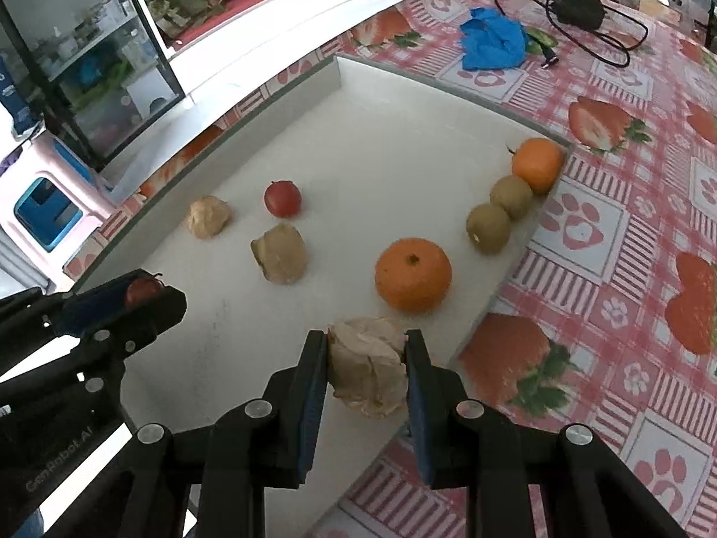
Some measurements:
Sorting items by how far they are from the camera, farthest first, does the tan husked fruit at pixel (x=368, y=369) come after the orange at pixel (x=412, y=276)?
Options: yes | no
yes
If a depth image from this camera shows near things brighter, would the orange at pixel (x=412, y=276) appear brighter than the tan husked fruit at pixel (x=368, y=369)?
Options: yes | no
no
